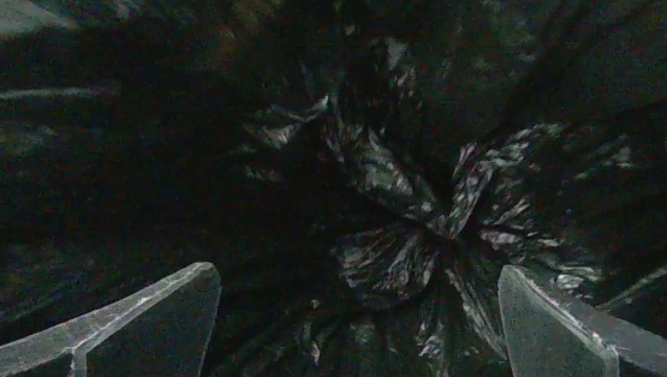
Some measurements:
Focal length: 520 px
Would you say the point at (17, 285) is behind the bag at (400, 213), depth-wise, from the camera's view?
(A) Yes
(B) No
(B) No
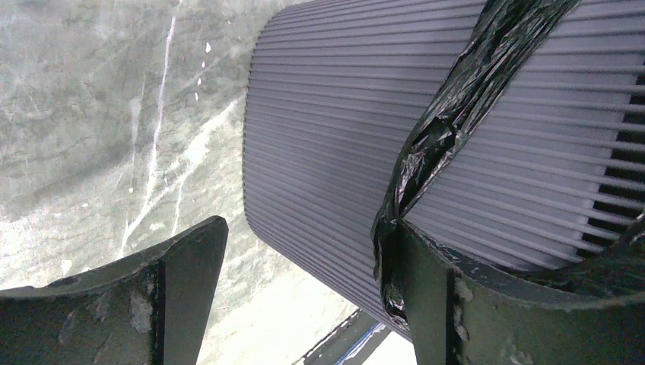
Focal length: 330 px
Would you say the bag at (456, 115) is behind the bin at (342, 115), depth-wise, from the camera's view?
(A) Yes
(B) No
(B) No
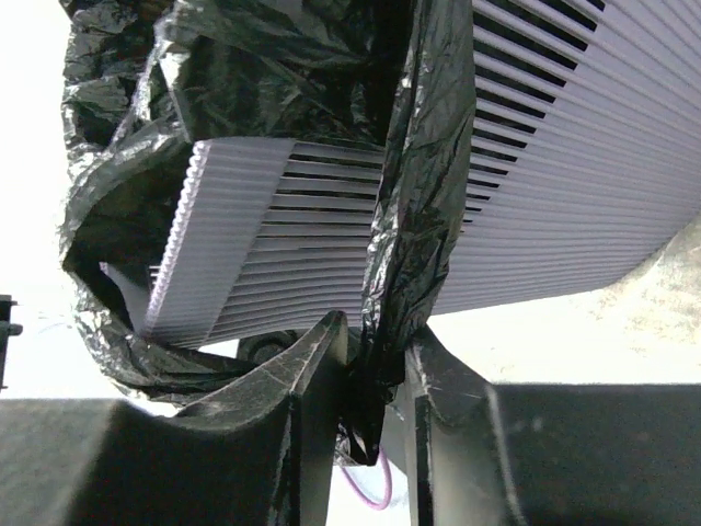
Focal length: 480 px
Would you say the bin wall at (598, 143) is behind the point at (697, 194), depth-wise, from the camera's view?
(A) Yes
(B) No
(B) No
